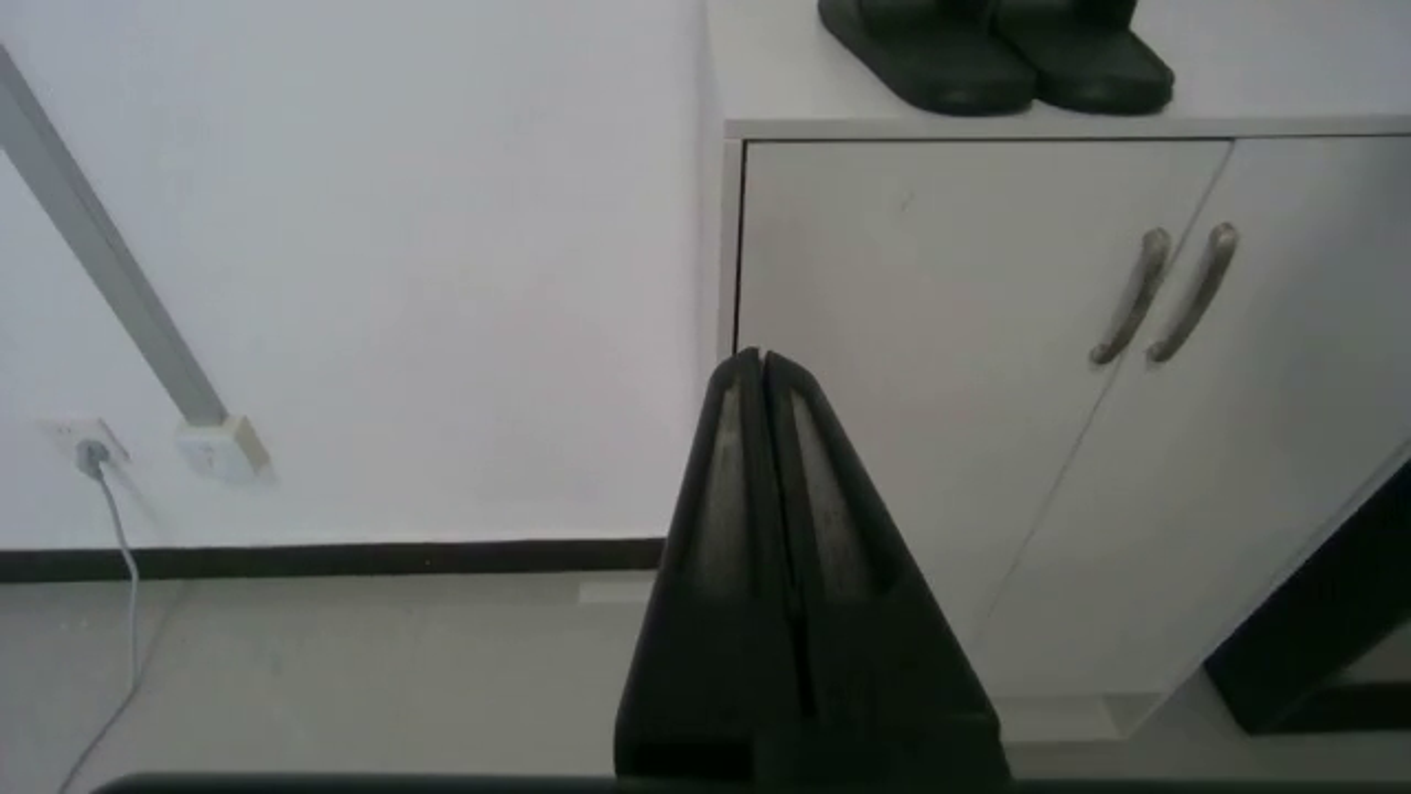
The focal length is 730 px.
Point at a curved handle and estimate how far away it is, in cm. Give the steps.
Position in the image: (1149, 272)
Endpoints: (1104, 363), (1166, 231)
Span in pixels = sqrt((1166 - 1104)^2 + (363 - 231)^2) = 146 px
Real span: about 7.4 cm
Distance from the camera = focal length * real span / span in pixels = 730 * 7.4 / 146 = 37.0 cm
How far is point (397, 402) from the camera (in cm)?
69.0
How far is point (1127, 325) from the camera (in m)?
0.36
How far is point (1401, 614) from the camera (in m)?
0.60
